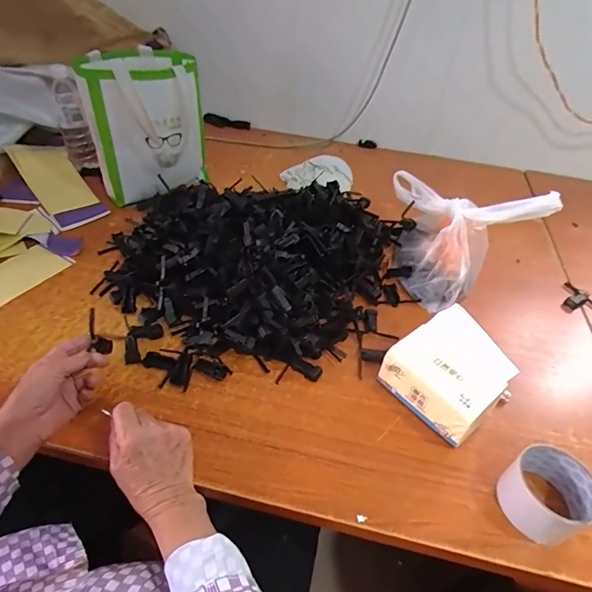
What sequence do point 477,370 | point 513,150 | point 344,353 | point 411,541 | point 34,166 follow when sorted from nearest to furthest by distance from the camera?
1. point 411,541
2. point 477,370
3. point 344,353
4. point 34,166
5. point 513,150

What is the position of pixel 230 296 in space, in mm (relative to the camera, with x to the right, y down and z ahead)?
(-98, 1, 611)

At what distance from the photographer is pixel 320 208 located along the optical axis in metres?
0.702

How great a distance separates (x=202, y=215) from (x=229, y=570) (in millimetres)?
503

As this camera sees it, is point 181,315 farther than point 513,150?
No

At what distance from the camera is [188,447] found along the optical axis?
459 millimetres

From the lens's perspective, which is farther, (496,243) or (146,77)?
(496,243)

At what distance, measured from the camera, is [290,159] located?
106.4cm

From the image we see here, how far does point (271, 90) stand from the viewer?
3.075ft

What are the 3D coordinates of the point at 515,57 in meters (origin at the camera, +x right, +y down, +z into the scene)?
(0.497, -0.540, 0.923)

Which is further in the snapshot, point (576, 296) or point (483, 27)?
point (483, 27)

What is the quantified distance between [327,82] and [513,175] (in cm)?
54.6

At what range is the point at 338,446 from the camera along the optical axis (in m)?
0.506

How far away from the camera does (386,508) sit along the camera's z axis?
45.6cm

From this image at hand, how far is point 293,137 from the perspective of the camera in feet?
3.576

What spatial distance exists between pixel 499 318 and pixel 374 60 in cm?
67.7

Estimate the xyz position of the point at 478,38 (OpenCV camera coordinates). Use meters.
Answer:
(0.420, -0.591, 0.936)

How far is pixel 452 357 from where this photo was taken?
51.0 centimetres

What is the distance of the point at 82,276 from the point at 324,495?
52.1 centimetres

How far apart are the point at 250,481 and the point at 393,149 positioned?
3.190ft

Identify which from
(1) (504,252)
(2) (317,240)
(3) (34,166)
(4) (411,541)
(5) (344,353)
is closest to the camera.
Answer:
(4) (411,541)

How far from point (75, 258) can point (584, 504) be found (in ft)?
2.658

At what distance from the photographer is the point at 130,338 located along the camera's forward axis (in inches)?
23.09
